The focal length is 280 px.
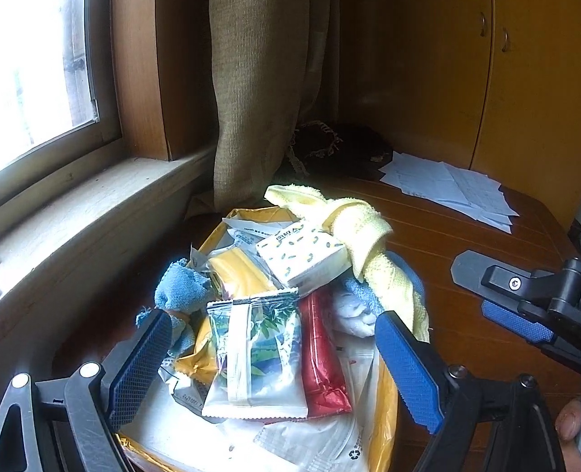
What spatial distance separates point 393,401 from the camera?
0.486 ft

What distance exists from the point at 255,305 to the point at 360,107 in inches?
25.86

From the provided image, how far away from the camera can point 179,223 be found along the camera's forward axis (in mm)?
386

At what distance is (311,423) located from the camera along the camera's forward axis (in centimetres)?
13.3

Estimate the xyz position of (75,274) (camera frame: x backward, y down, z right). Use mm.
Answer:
(-218, 40, -215)

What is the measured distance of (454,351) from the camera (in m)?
0.228

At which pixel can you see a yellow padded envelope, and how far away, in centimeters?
(241, 275), 22.4 centimeters

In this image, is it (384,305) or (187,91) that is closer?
(384,305)

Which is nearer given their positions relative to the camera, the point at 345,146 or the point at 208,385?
the point at 208,385

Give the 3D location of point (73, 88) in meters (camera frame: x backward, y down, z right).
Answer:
(-0.253, -0.203, -0.293)

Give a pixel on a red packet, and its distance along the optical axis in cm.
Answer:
(323, 357), 16.7 cm

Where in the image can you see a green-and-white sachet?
(255, 352)

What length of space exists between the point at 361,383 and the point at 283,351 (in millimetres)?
78

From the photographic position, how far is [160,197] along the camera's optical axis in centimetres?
30.8

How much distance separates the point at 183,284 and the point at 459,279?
182mm

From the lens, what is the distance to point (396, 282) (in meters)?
0.190

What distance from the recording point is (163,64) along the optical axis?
0.863 feet

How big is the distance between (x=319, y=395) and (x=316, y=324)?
5.0 cm

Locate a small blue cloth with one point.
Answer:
(183, 291)

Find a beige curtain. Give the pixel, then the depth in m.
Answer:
(259, 58), 0.285 m

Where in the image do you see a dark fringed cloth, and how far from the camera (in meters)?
(341,146), 0.554 meters

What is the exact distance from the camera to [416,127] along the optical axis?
0.639m

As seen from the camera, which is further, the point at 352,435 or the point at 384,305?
the point at 384,305
